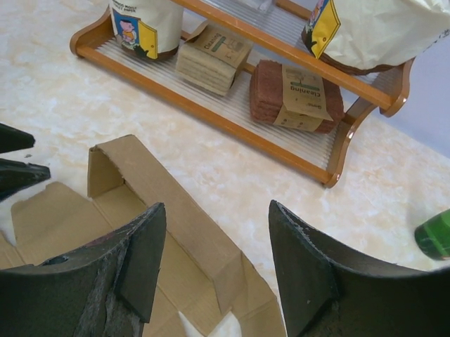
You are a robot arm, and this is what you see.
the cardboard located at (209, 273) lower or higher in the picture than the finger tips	Lower.
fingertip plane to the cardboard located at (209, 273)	0.2 in.
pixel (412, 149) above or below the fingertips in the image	Above.
